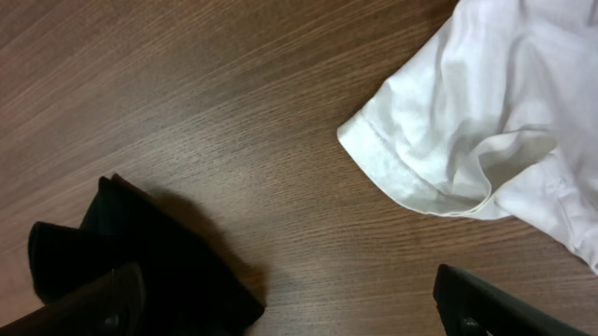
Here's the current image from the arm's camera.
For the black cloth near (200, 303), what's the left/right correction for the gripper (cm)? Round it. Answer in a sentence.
The side-to-side move that centers the gripper on the black cloth near (200, 303) is 8 centimetres to the left.
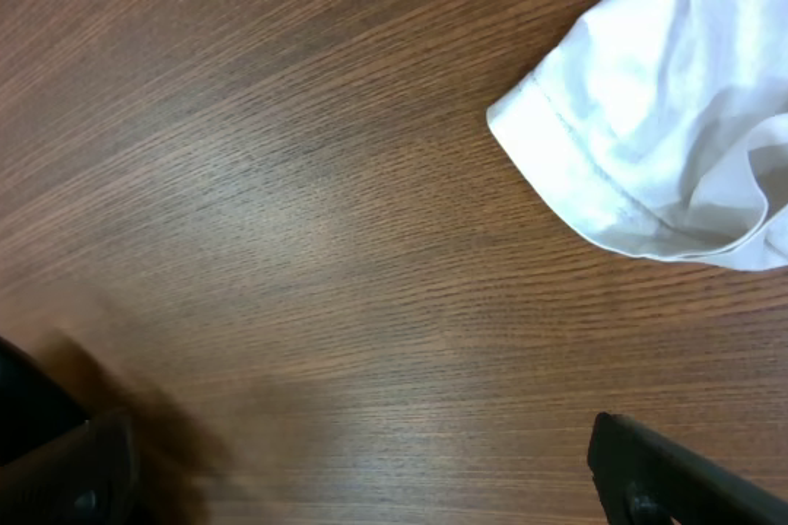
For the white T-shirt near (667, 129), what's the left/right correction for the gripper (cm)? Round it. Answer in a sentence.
The side-to-side move that centers the gripper on the white T-shirt near (667, 129) is 10 centimetres to the right.
